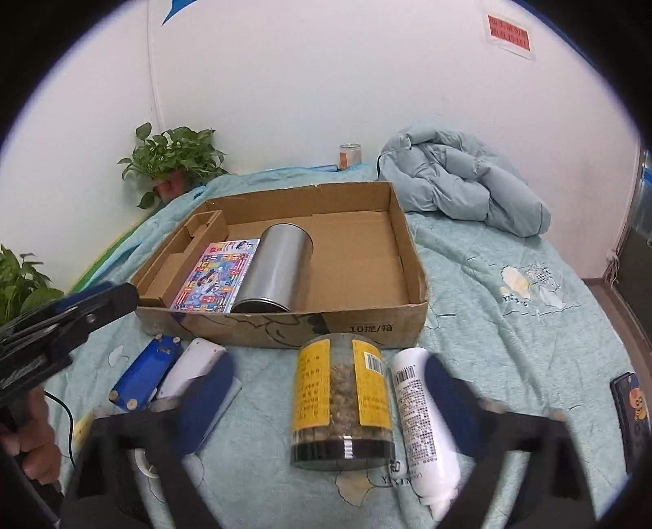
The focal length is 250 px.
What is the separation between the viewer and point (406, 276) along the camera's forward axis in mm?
365

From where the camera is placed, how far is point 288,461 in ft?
0.657

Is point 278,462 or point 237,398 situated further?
point 237,398

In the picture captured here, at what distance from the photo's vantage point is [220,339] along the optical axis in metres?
0.311

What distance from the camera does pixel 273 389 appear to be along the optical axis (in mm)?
269

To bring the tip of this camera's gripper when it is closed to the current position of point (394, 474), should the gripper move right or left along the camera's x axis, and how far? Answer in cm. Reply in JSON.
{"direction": "right", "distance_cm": 5.8}

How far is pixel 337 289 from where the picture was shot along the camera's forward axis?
37.7 cm

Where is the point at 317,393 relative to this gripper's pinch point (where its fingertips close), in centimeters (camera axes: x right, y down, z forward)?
(-1.0, 5.2, 5.3)

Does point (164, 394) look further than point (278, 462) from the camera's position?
Yes

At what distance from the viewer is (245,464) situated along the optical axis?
0.197m

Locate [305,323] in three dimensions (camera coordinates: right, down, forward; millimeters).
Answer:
(-26, 47, 270)

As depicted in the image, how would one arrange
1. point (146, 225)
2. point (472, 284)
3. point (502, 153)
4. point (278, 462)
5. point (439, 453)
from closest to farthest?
point (439, 453), point (278, 462), point (472, 284), point (146, 225), point (502, 153)

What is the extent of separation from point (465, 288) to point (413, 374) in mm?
201

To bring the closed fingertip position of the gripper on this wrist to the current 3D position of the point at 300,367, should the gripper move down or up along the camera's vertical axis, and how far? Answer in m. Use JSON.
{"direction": "down", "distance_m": 0.042}

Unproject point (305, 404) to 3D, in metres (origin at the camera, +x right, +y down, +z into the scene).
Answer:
(-0.019, 0.098, 0.181)

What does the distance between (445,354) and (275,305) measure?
210 millimetres

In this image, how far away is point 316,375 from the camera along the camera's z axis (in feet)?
0.644

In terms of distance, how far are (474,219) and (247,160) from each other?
93.8 cm

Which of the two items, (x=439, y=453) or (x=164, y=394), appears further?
(x=164, y=394)

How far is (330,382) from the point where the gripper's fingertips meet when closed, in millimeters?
72

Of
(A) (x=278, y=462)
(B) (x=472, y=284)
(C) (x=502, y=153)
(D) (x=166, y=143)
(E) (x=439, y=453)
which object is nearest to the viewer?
(E) (x=439, y=453)

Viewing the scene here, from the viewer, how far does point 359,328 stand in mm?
272

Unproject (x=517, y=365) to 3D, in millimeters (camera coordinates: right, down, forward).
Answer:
(240, 108, 238)

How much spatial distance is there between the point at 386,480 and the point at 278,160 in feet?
3.653

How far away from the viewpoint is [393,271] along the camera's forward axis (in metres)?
0.392

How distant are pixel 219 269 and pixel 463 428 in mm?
404

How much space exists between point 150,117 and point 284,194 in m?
0.958
